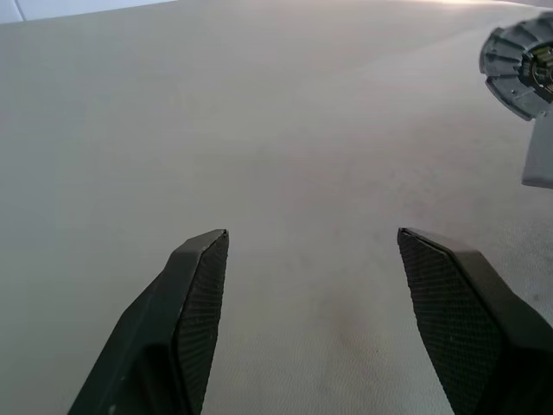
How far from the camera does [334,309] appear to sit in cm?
14.0

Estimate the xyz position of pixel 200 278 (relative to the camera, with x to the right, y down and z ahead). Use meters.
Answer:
(-0.016, 0.015, 0.074)

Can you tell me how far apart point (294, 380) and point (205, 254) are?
7.2 centimetres

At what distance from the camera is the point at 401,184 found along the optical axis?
0.209m

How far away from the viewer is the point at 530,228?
190 millimetres

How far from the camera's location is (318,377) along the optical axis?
0.123 meters

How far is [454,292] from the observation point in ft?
0.234

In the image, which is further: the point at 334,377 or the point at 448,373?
the point at 334,377

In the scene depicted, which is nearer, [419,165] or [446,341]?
[446,341]

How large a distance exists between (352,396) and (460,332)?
0.212 ft

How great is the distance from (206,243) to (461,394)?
0.065 meters

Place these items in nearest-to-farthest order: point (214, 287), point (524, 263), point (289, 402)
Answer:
point (214, 287), point (289, 402), point (524, 263)

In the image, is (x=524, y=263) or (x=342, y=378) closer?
(x=342, y=378)

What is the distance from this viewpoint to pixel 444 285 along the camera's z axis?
0.075 m

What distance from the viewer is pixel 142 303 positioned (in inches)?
2.57

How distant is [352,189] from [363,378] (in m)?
0.110

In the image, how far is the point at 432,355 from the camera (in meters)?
0.081

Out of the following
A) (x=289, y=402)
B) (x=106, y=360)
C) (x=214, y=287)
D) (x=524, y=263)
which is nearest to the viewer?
(x=106, y=360)

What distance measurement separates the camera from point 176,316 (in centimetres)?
6.2

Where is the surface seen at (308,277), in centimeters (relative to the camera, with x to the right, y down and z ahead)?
(1.4, 3.1, 15.1)

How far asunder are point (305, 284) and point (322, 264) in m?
0.014

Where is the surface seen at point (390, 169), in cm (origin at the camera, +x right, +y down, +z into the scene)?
(7.3, -2.5, 21.9)
